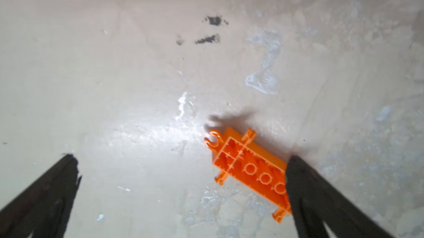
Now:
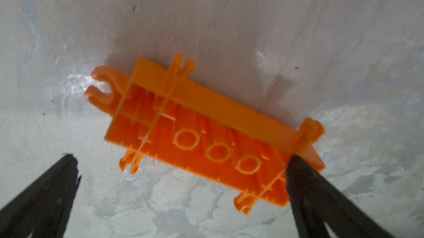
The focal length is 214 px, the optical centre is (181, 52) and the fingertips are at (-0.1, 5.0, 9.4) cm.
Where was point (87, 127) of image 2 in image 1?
[192, 160]
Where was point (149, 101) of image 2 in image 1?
[235, 147]
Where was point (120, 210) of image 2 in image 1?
[197, 221]
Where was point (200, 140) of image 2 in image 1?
[257, 170]
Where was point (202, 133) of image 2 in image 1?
[258, 167]
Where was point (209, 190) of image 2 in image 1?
[255, 213]
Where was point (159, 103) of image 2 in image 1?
[240, 149]
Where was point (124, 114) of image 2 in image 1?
[224, 152]
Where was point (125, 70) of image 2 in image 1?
[222, 131]
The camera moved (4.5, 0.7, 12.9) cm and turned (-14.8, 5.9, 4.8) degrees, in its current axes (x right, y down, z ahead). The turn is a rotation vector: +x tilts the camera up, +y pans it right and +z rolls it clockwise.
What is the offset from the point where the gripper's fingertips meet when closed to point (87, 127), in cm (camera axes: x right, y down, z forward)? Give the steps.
In image 1: (192, 160)
Lens distortion: small
Corrected for the turn = (192, 160) rotated by (14.8, -5.9, -4.8) degrees = (176, 97)
Shift in x = 176 - 87 = 89 px
Pixels from centre = 176 - 181 = -5 px
Depth = (focal length * move right - pixels from centre * move ahead) / shift = (214 * 4.5 - (-5) * 12.9) / 89 = (963 - (-64.5)) / 89 = 1027.5 / 89 = 11.5 cm
Right of the camera: about -5.1 cm
Down from the camera: about 3.8 cm
From the fingertips = (right, down, depth) - fingertips = (-5.1, 3.8, 11.5) - (-0.1, 5.0, 9.4) = (-5.0, -1.2, 2.1) cm
If I closed now, would that point be between the fingertips? no
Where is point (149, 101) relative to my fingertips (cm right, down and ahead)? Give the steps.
In image 1: (235, 147)
Lens distortion: small
Corrected for the turn = (235, 147) rotated by (14.8, -5.9, -4.8) degrees = (214, 82)
Shift in x = 214 - 149 = 65 px
Pixels from centre = 214 - 181 = 33 px
Depth = (focal length * move right - pixels from centre * move ahead) / shift = (214 * 4.5 - 33 * 12.9) / 65 = (963 - 425.7) / 65 = 537.3 / 65 = 8.3 cm
Right of the camera = (x - centre x) * depth / focal length = (149 - 181) * 8.3 / 214 = -1.2 cm
Down from the camera = (y - centre y) * depth / focal length = (101 - 52) * 8.3 / 214 = 1.9 cm
From the fingertips = (right, down, depth) - fingertips = (-1.2, 1.9, 8.3) - (-0.1, 5.0, 9.4) = (-1.1, -3.1, -1.1) cm
If I closed now, would that point be between the fingertips? no
